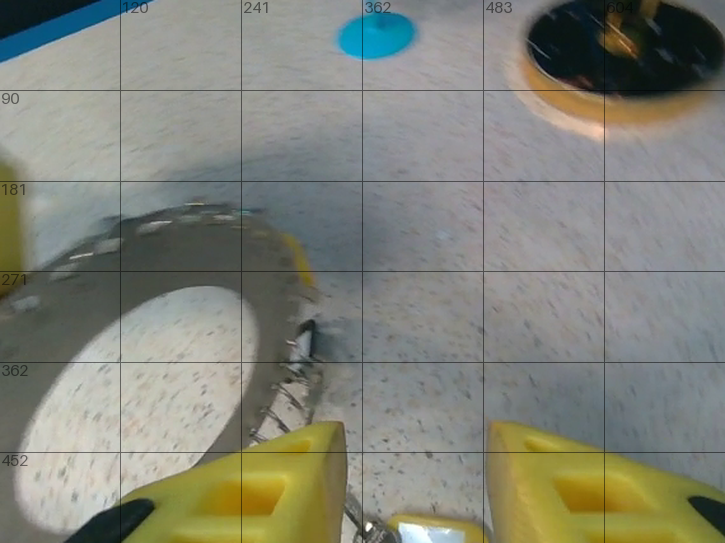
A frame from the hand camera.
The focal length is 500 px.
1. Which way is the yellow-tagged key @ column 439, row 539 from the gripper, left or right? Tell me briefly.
Right, no doubt.
